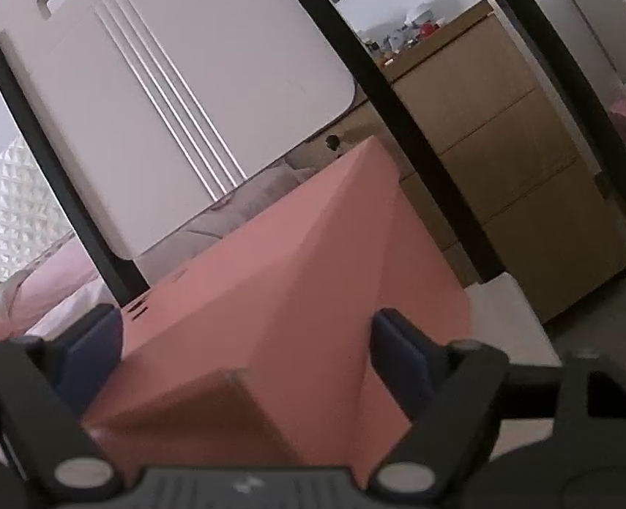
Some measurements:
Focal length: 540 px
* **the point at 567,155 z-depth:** 85 centimetres
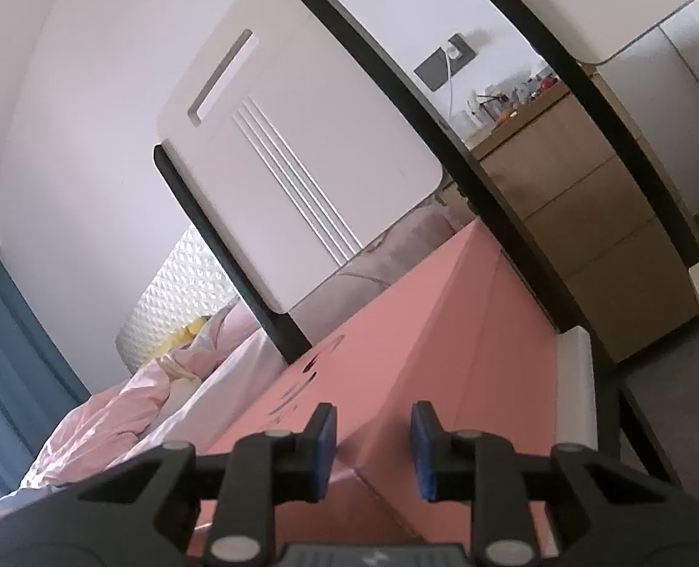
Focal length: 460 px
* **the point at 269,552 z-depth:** 6 centimetres
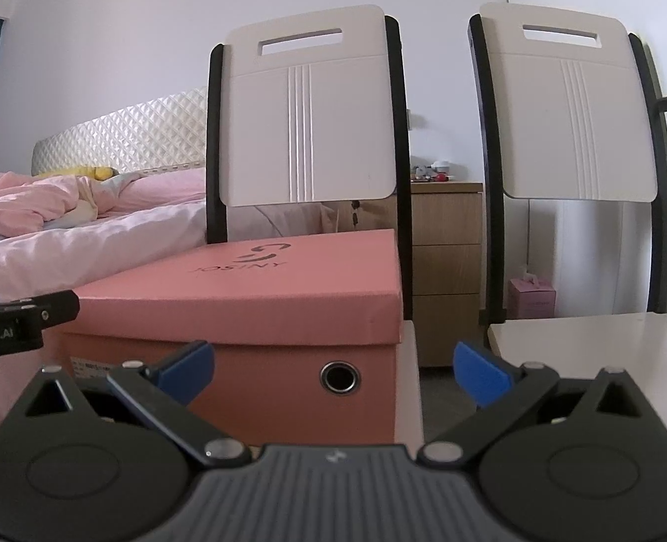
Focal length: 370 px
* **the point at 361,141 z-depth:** 53 centimetres
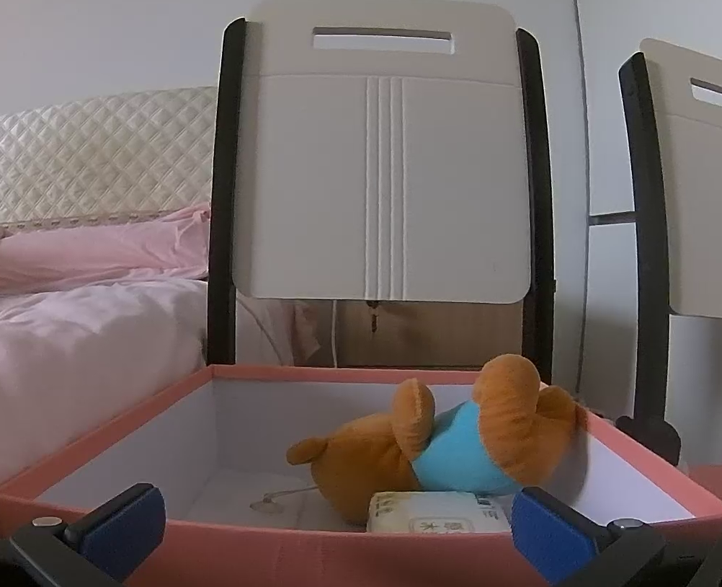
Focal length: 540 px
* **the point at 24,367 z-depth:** 25 centimetres
